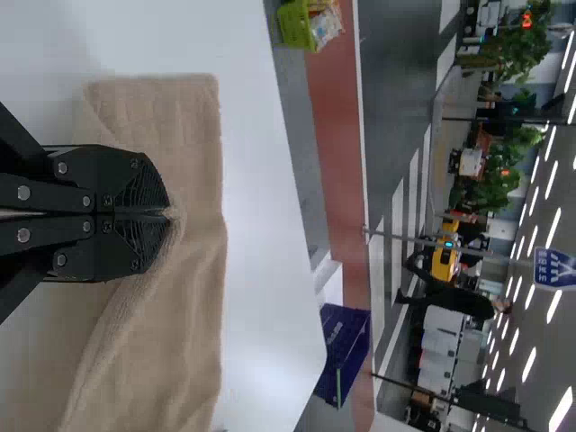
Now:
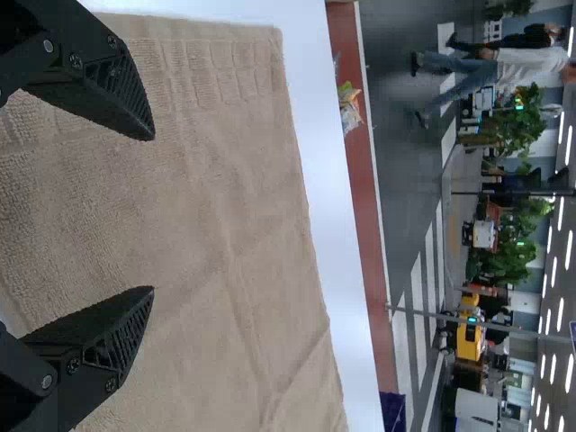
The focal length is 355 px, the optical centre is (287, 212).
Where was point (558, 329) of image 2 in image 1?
[528, 255]
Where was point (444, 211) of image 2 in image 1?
[432, 137]
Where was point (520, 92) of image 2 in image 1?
[530, 7]
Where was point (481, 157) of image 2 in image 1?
[480, 81]
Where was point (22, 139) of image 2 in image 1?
out of view
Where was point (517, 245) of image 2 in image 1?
[502, 174]
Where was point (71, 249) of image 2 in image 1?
out of view
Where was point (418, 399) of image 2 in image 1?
[390, 314]
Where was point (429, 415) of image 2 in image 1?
[399, 328]
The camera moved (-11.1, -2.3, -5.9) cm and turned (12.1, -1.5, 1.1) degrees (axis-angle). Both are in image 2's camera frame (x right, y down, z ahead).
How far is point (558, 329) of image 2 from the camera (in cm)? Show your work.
Same point in image 1: (528, 255)
Lens distortion: small
Without the rotation = (528, 255) rotated by (-12.1, 1.5, -1.1) degrees = (556, 331)
Disparity in x = 556 − 558 = -2 px, too small to triangulate
Estimated depth ≈ 841.4 cm
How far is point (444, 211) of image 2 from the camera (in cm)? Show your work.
Same point in image 1: (432, 137)
Lens distortion: small
Without the rotation = (432, 137) rotated by (-12.1, 1.5, -1.1) degrees = (439, 210)
Disparity in x = 439 − 444 = -5 px, too small to triangulate
Estimated depth ≈ 649.3 cm
